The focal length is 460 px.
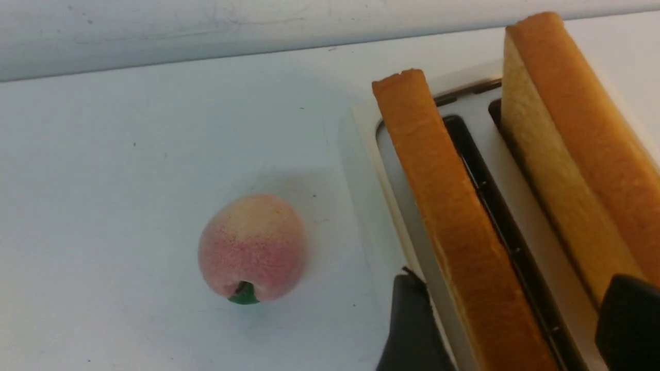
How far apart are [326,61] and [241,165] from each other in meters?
0.140

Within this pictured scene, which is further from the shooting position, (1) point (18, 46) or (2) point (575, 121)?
(1) point (18, 46)

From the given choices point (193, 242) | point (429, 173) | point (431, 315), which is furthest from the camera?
point (193, 242)

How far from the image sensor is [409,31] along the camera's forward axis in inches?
19.06

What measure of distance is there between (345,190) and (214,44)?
0.238 m

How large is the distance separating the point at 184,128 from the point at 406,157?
1.100 feet

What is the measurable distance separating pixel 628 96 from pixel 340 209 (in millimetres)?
268

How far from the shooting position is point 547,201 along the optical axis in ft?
0.664

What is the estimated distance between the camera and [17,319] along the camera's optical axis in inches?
15.06

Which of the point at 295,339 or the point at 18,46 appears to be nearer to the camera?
the point at 295,339

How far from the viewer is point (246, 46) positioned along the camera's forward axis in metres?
0.509

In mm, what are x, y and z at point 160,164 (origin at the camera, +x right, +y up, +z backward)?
(-161, 26, -437)

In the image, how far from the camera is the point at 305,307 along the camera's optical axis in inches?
13.91

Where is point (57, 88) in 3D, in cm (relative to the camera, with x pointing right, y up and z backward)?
(-29.5, 11.1, -50.1)

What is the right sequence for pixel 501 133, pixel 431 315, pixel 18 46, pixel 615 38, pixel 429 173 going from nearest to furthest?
pixel 431 315 < pixel 429 173 < pixel 501 133 < pixel 615 38 < pixel 18 46

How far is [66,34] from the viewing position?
497 mm

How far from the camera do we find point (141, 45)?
1.673 ft

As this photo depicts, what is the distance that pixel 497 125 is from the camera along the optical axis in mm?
237

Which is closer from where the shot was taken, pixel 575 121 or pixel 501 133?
pixel 575 121

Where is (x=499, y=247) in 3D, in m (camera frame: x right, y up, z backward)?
(0.054, -0.018, -0.152)

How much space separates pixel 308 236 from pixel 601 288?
283 millimetres

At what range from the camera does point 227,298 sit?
335 millimetres

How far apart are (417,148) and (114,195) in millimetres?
349
